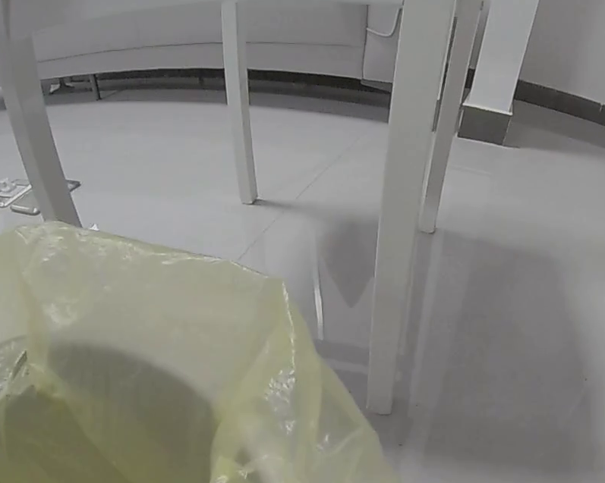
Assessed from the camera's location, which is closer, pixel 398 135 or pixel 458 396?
pixel 398 135

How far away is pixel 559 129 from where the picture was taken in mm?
1254

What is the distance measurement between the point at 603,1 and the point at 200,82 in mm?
1585

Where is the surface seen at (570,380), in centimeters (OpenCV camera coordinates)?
(31.3, 15.6, 37.2)

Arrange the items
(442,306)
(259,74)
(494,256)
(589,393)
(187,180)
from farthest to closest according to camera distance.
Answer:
(259,74), (187,180), (494,256), (442,306), (589,393)

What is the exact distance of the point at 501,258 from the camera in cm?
58.7

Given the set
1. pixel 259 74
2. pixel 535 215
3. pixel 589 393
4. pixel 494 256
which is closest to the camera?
pixel 589 393

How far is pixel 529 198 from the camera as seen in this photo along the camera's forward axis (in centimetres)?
77.2

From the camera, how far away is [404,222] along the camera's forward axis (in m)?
0.259

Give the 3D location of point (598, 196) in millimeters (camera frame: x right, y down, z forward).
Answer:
(709, -154, 810)

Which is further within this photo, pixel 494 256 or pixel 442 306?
pixel 494 256

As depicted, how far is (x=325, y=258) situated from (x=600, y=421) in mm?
443

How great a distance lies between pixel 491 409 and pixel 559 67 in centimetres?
165.3

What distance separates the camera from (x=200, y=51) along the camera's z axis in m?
1.277

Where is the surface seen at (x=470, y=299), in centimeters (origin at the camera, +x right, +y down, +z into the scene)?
(22.8, 7.5, 50.9)

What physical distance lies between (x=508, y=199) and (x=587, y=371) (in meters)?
0.469

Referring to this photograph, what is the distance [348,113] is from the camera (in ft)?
4.083

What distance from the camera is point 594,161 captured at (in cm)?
101.0

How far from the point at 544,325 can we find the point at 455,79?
1.213 feet

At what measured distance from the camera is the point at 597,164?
39.04 inches

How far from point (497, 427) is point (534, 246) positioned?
0.395 meters

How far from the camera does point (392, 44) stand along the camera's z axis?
1003mm

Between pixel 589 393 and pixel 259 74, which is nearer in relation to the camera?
pixel 589 393
